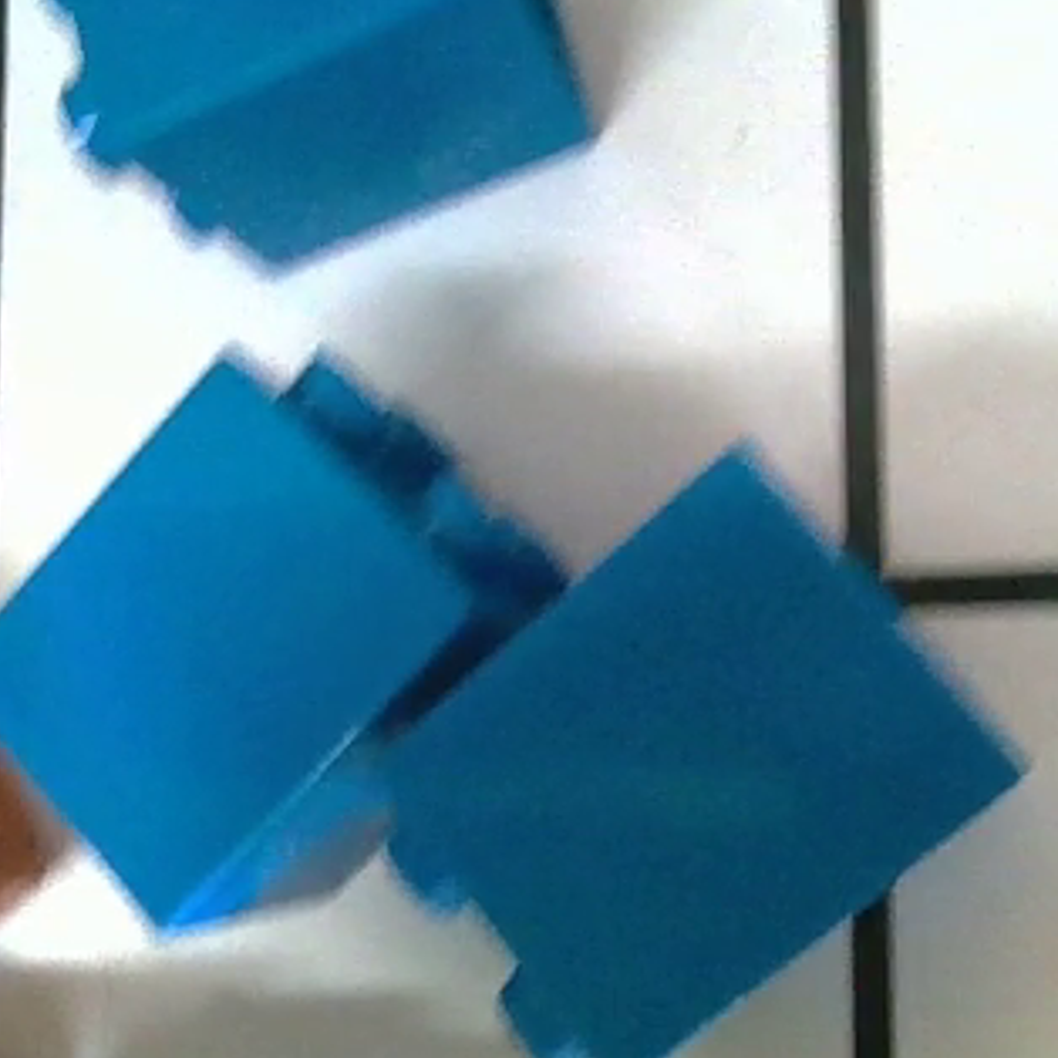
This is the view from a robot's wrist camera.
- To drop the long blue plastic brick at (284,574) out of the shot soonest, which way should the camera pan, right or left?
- Right
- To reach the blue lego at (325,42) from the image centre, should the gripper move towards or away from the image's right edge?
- Away from
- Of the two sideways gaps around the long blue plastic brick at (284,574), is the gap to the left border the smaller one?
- Yes
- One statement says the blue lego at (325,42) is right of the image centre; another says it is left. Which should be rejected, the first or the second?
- The first
